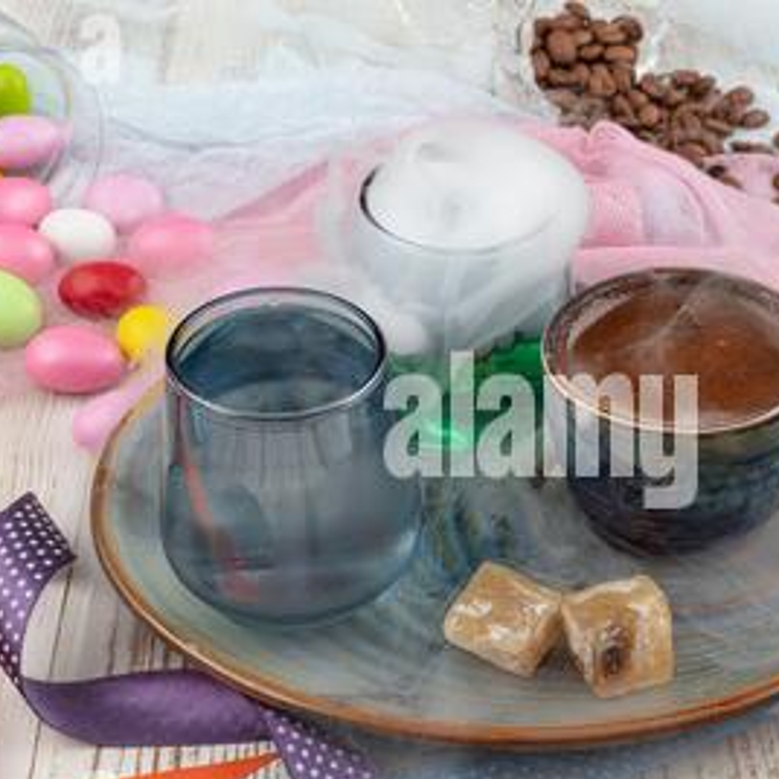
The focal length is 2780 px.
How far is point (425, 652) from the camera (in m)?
0.697
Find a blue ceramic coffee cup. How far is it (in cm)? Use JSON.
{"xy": [707, 451], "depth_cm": 69.1}
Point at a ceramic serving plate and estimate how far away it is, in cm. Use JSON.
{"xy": [542, 533], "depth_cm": 73.3}
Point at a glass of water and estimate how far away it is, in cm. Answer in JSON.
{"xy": [283, 460], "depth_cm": 68.0}
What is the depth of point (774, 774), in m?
0.712
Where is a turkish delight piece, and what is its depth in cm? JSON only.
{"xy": [620, 638], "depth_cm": 68.0}
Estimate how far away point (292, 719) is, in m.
0.700
